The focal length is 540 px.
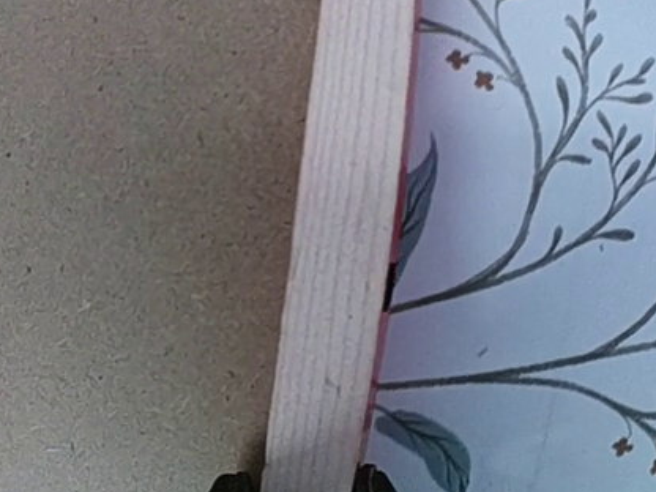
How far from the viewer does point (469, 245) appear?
9.9 centimetres

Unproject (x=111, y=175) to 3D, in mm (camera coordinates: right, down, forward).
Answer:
(-45, -15, 106)

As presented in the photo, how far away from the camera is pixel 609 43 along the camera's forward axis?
0.093 m

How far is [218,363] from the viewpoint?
0.104 m

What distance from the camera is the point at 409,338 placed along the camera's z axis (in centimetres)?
10.2

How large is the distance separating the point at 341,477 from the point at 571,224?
0.063 meters

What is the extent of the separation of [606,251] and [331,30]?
6.6 cm

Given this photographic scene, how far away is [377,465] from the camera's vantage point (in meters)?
0.103

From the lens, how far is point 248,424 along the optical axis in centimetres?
10.3

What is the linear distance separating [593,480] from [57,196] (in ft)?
0.422

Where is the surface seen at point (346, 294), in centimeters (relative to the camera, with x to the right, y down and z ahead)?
(0.3, 0.8, 8.9)

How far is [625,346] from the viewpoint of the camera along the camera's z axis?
0.306ft

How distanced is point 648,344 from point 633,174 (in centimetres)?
3.3

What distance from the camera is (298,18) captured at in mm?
101

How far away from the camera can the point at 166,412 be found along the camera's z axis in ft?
0.345

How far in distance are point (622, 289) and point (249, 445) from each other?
0.261ft

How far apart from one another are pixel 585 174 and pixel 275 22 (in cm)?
6.8

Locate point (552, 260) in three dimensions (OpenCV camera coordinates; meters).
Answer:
(0.043, 0.003, 0.096)
